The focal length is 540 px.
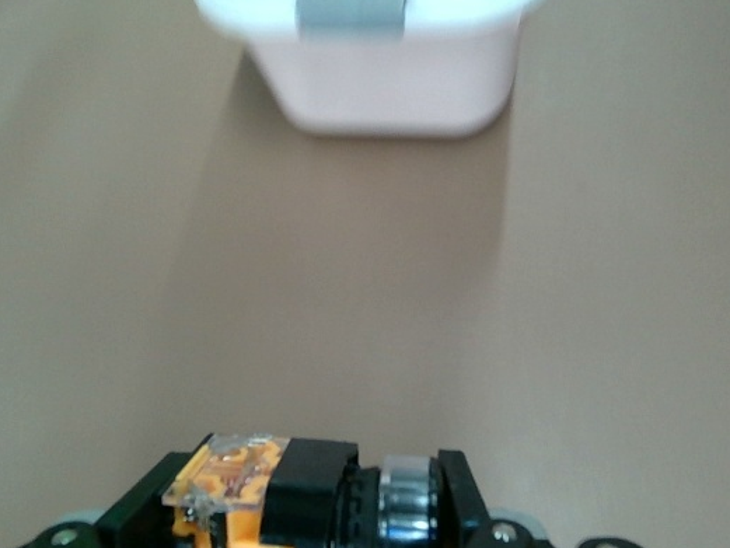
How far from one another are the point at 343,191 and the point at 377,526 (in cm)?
33.8

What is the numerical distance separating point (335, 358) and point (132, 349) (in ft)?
0.517

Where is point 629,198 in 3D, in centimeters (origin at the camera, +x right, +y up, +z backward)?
(19.1, 5.5, -39.5)

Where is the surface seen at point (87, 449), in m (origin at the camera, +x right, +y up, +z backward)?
(-0.198, -0.125, -0.379)

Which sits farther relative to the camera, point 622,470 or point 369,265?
point 369,265

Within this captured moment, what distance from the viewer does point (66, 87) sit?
0.528 meters

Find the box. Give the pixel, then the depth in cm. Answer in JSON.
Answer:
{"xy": [379, 25], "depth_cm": 32.4}

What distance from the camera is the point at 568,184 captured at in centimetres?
40.7

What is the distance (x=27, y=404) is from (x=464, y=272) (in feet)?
1.119

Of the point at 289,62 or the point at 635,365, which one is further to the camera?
the point at 289,62

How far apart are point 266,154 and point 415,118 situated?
0.423ft

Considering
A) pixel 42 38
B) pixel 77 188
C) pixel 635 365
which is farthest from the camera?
pixel 42 38

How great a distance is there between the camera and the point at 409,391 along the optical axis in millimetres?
363

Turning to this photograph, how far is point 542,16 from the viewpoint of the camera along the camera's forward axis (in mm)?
474

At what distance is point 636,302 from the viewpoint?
364 mm

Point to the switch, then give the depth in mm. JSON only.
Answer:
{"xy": [301, 513], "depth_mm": 117}

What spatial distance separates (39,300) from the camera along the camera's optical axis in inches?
17.13

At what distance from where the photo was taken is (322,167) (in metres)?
0.446

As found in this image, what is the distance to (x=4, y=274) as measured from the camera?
45.1 centimetres
